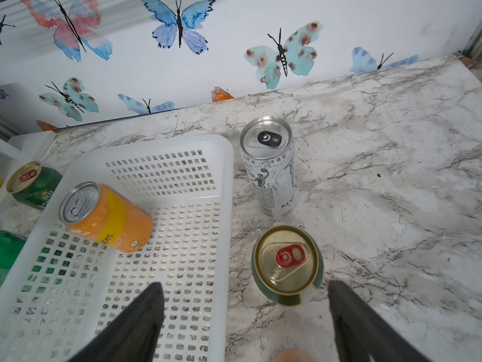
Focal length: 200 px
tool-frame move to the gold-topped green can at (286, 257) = 38 millimetres right, then 45 millimetres down, then 65 millimetres forward
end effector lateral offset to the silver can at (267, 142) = 24 millimetres right
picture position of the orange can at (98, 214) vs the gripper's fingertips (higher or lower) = higher
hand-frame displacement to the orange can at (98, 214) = 170 millimetres left, then 52 millimetres down, then 132 millimetres forward
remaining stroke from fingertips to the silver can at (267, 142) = 134 millimetres
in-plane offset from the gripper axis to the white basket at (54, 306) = 233 millimetres left, then 154 millimetres down
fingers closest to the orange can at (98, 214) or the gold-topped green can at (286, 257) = the gold-topped green can
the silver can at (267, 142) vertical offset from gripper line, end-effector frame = 29 millimetres up
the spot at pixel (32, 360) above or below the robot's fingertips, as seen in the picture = below
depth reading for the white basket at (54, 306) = 250 millimetres
